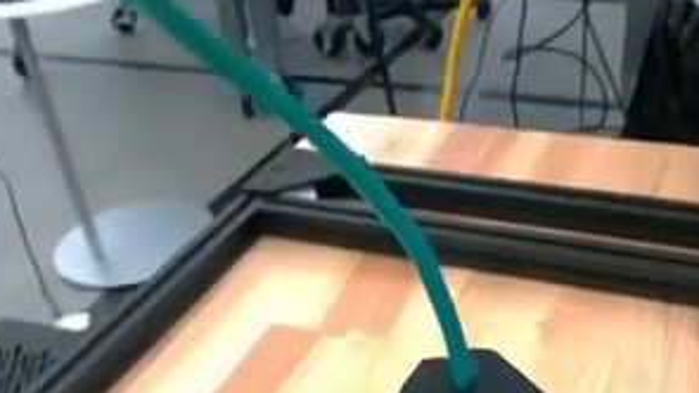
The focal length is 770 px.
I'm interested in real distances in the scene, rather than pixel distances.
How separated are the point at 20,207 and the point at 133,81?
2.980 feet

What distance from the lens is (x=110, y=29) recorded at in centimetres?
349.7

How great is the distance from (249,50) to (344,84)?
0.36 meters

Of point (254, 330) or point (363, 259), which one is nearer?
point (254, 330)

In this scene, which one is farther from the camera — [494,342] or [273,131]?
[273,131]

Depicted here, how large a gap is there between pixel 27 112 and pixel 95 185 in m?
0.73

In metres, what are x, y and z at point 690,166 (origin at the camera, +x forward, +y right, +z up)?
(0.498, 0.225, 0.019)

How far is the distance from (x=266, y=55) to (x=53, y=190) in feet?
2.48

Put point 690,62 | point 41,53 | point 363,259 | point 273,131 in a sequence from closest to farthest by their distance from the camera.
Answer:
1. point 363,259
2. point 690,62
3. point 273,131
4. point 41,53

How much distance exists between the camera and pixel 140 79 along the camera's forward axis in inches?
115.91

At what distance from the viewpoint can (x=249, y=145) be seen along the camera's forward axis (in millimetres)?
2370

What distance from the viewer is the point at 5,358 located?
27.62 inches

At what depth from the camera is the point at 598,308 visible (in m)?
0.39

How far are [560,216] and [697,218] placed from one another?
0.07m

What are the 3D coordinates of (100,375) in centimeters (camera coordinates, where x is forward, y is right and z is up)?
(37.5, -12.1, -8.8)

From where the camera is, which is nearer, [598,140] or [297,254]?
[297,254]

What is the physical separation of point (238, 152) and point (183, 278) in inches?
76.23

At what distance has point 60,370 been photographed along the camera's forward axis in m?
0.36

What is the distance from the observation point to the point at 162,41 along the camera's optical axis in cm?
328.7

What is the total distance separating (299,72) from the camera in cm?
273.0

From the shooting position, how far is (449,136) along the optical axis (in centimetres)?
57.7

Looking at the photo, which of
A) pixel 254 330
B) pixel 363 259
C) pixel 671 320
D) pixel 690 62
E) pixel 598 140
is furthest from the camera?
pixel 690 62

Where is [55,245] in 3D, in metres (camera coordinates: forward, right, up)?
(1.974, -0.740, -0.126)
